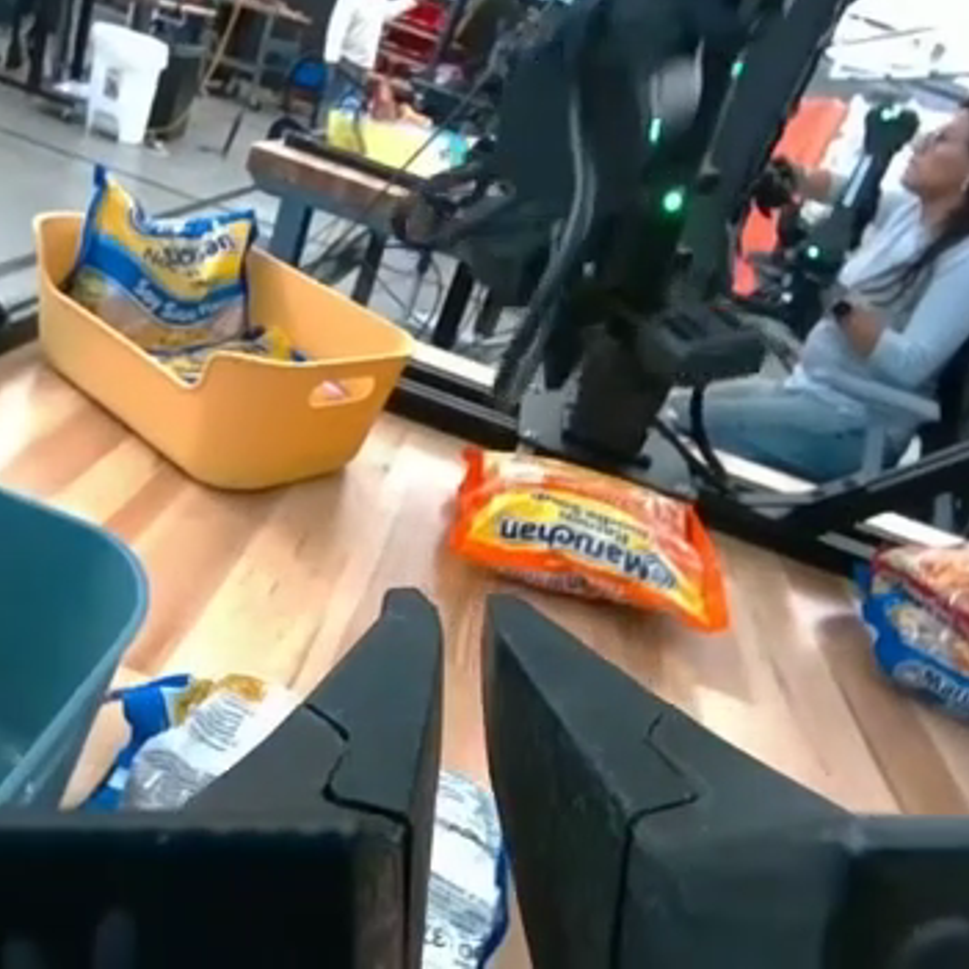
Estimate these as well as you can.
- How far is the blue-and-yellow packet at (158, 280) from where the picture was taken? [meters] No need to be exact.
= 0.51
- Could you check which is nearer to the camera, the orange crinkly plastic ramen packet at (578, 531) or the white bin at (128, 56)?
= orange crinkly plastic ramen packet
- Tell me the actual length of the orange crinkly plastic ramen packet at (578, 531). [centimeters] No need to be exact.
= 14
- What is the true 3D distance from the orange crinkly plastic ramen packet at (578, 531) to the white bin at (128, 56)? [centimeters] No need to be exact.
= 590
